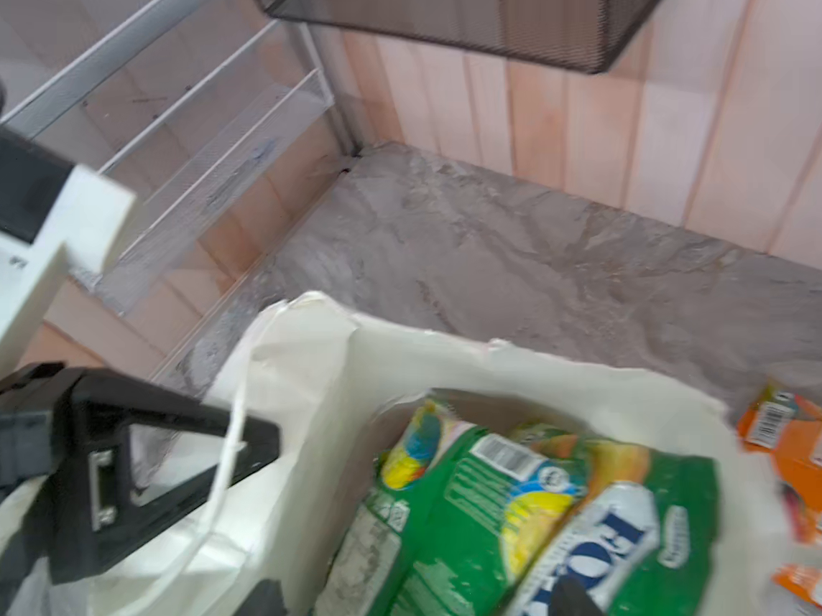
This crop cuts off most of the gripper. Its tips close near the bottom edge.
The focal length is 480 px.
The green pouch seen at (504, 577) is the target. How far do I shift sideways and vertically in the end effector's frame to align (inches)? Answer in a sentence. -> To center the green pouch seen at (504, 577) on the tool axis, the gripper moves 1.3 inches right and 3.4 inches down.
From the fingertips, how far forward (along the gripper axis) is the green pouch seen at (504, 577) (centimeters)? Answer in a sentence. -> Only counting the approach direction, the green pouch seen at (504, 577) is forward of the fingertip plane by 7.4 centimeters.
